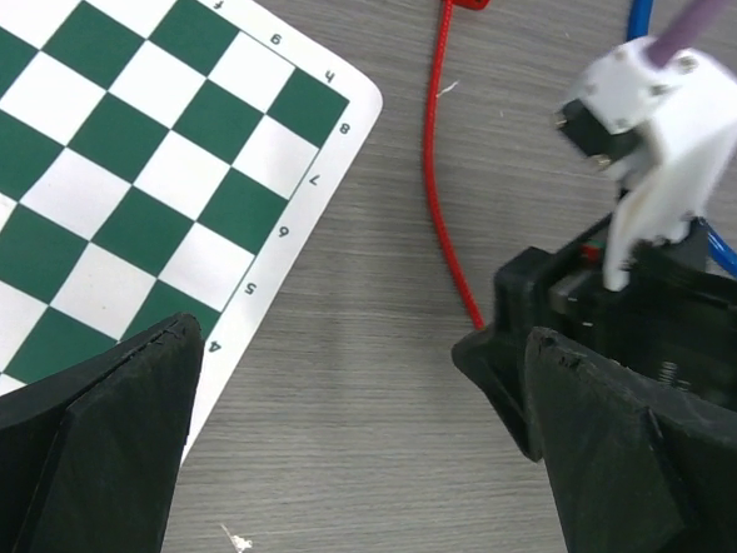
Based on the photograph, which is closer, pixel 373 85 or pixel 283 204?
pixel 283 204

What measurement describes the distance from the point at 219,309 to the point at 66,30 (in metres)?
0.167

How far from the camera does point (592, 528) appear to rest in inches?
3.87

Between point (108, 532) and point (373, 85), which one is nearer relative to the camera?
point (108, 532)

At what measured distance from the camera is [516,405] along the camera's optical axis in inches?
9.94

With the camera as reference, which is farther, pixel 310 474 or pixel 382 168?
pixel 382 168

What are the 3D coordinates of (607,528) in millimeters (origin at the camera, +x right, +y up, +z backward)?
(41, -43, -92)

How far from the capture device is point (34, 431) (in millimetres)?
74

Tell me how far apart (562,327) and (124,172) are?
0.752 feet

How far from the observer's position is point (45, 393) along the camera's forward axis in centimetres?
8.7

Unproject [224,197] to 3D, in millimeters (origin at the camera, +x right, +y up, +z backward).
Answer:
(-79, 44, -298)

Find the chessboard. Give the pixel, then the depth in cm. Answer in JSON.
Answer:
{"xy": [313, 153], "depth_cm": 31.7}

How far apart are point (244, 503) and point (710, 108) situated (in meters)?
0.270

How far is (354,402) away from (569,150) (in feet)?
0.745

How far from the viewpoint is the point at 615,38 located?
398 millimetres

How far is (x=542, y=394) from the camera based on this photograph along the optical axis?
0.125 metres

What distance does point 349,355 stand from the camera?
31.0cm

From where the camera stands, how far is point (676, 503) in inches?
2.71
